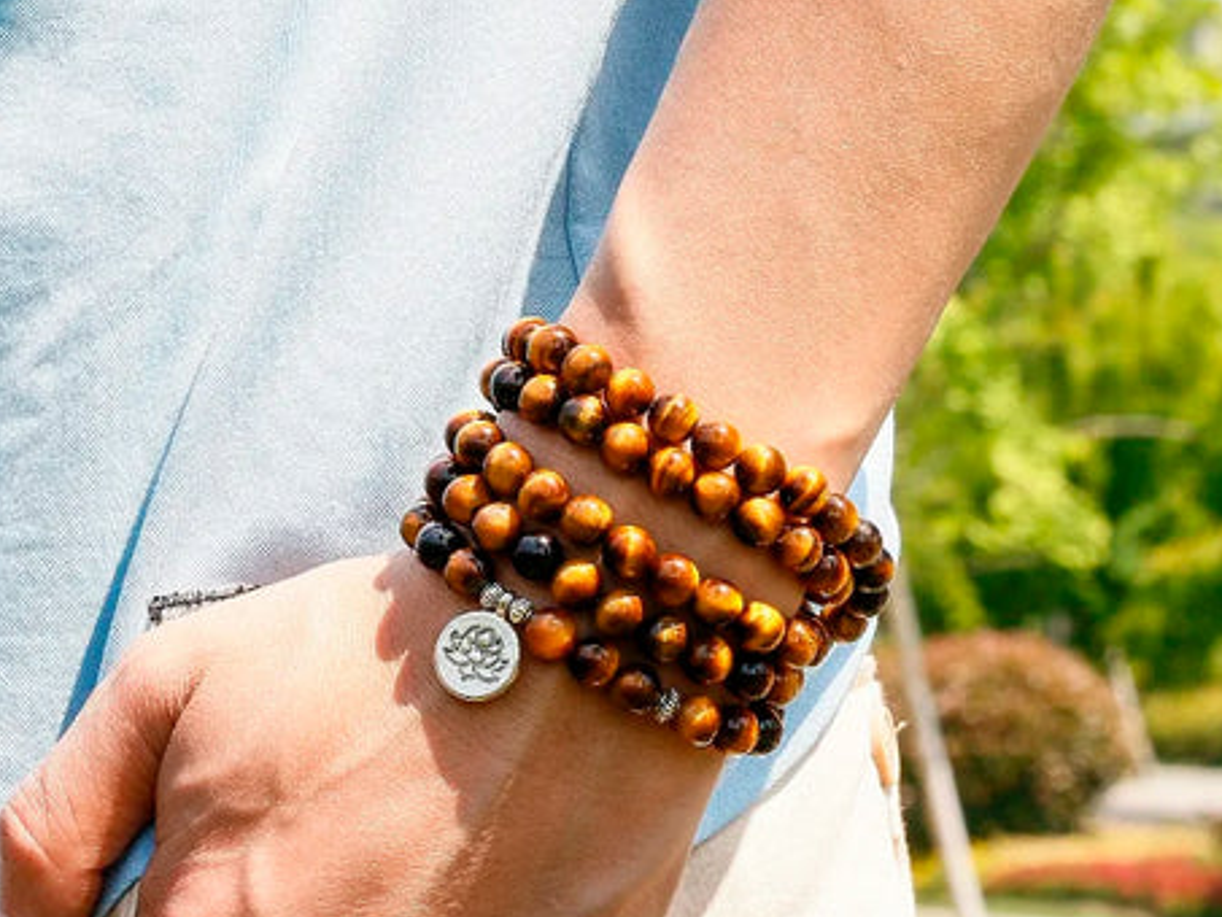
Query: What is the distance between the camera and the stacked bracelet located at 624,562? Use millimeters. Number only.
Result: 623
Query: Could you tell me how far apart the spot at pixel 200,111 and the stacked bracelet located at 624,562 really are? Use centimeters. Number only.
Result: 13.3
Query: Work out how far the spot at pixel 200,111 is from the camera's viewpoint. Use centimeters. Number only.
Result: 68.0
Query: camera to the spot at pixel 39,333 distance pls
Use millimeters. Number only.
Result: 668
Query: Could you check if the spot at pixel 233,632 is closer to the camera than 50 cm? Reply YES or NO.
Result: NO
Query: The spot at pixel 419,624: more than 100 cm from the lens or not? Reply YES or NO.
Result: NO
